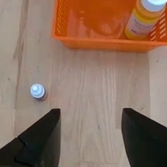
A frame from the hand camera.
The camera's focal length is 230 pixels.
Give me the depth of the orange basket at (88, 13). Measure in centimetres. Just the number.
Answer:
35.3
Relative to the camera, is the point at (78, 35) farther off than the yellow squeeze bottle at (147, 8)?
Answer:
Yes
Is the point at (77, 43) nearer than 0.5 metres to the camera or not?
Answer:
Yes
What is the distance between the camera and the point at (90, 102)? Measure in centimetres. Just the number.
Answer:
32.6
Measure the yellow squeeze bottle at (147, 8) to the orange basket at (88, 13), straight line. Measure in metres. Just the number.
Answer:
0.114
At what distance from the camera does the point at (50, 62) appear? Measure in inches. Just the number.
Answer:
13.2
